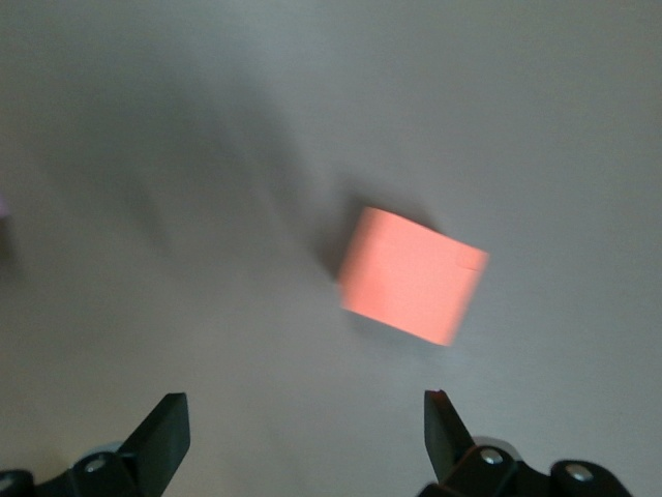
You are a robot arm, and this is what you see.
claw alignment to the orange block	right by 55 millimeters, up by 36 millimeters
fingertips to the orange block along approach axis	67 millimeters
